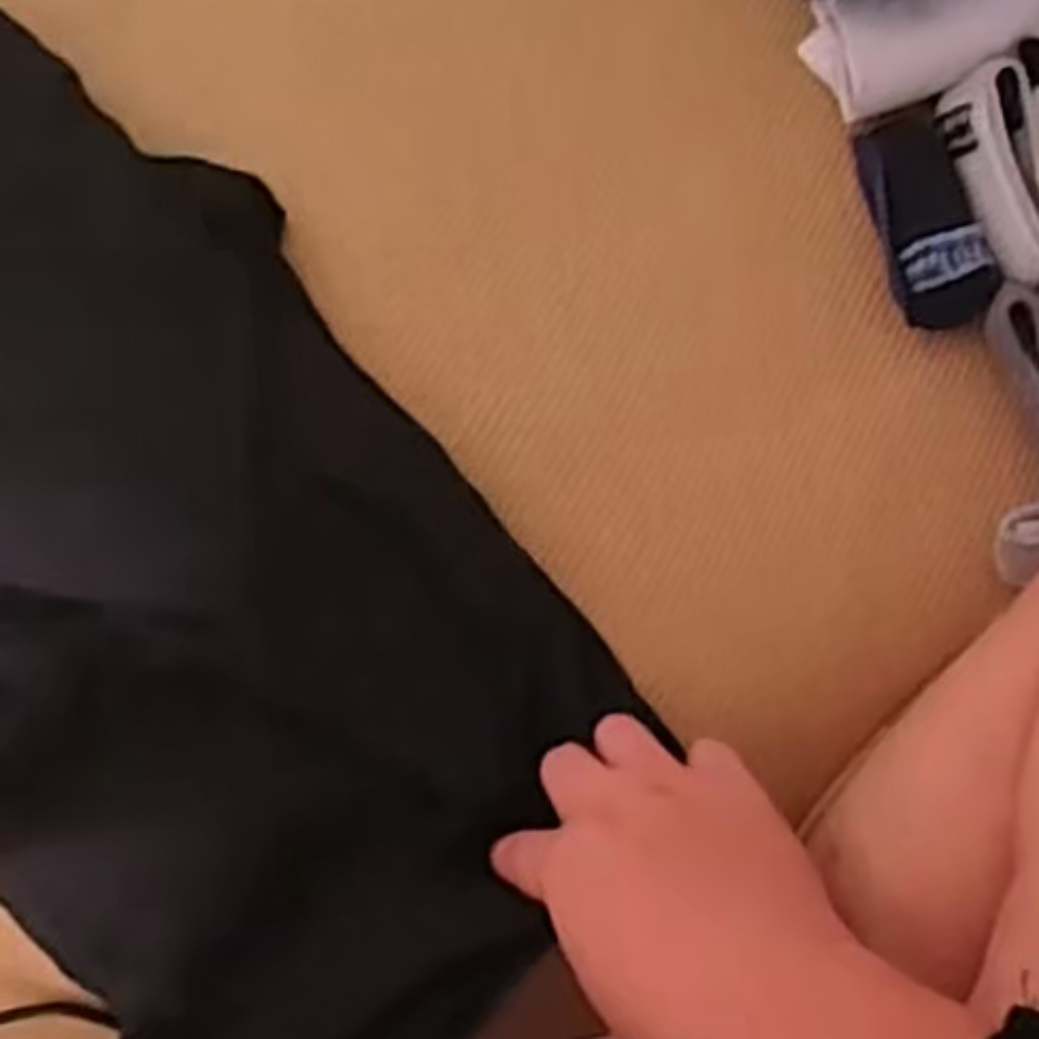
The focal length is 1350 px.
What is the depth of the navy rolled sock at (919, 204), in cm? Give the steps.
Edges: (885, 115), (969, 329)
True span ≈ 9.7 cm
Span in pixels = √((969 - 885)² + (329 - 115)²) = 230 px
Distance from the camera = focal length × true span / span in pixels = 1350 × 9.7 / 230 = 56.9 cm
